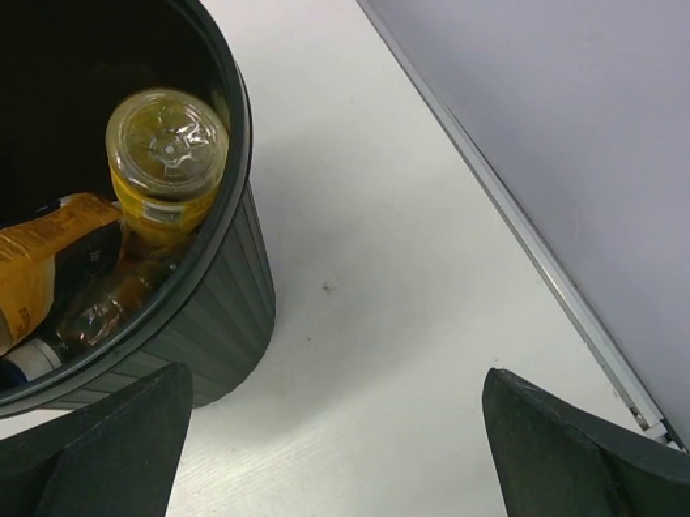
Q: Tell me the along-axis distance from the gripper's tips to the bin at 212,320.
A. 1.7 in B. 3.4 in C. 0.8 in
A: B
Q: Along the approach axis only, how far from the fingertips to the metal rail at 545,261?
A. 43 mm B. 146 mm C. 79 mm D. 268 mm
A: D
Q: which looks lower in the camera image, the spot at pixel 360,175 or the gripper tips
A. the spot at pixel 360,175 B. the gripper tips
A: B
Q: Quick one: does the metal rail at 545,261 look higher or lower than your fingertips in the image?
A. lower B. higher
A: B
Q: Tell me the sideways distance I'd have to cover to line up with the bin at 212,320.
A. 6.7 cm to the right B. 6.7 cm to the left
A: B
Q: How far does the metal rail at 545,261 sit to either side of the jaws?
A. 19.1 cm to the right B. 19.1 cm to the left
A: A
